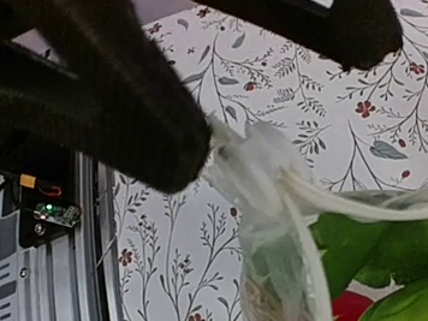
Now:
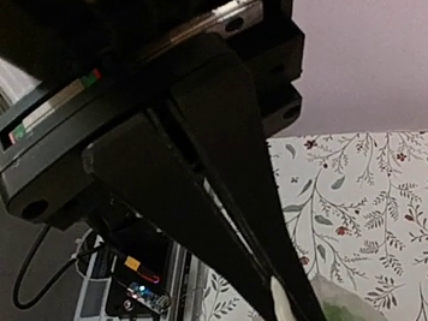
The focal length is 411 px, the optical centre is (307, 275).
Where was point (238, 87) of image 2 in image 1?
moved
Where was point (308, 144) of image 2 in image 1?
[201, 13]
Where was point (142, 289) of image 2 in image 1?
[49, 207]
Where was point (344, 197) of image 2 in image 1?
[247, 53]
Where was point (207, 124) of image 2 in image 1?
moved
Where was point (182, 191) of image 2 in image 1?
moved
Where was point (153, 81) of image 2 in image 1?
moved
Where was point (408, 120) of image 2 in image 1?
out of view
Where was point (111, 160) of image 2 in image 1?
moved
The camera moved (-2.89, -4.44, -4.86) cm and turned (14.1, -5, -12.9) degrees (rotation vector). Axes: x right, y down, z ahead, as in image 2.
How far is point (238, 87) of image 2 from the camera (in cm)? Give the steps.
In image 1: it moved, so can't triangulate
Depth by eye ≈ 9.1 cm
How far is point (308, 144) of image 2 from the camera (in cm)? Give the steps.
In image 1: (201, 13)
Lens distortion: too large to triangulate
Depth by eye ≈ 53.8 cm
